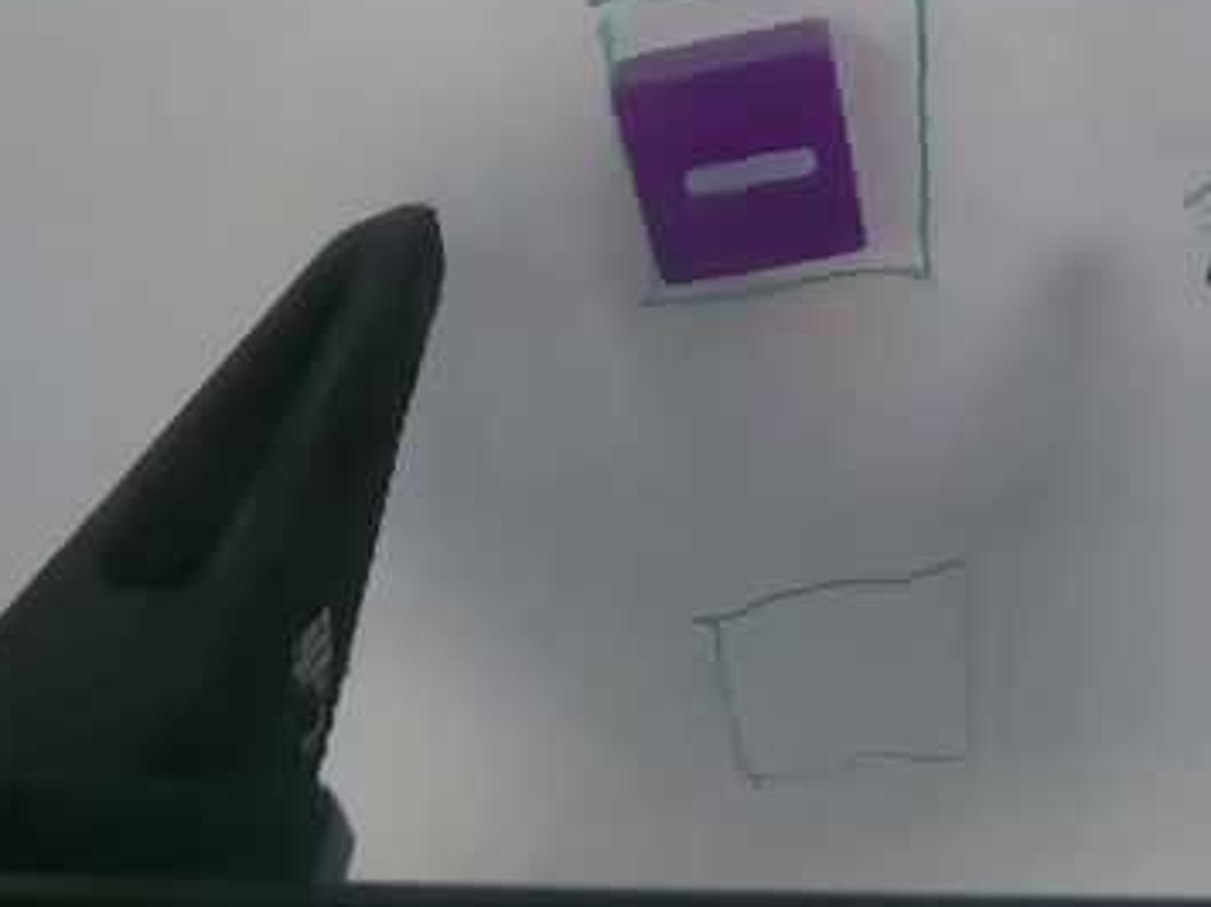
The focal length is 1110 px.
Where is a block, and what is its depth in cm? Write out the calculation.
Position in the image: (728, 107)
Edge pixels: (715, 38), (761, 269)
Size in pixels = √((761 - 715)² + (269 - 38)²) = 236 px
Actual size ≈ 3.2 cm
Depth = focal length · actual size / size in pixels = 1110 · 3.2 / 236 = 15.1 cm
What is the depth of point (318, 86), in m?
0.159
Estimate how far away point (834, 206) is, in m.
0.152
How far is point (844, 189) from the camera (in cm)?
15.0
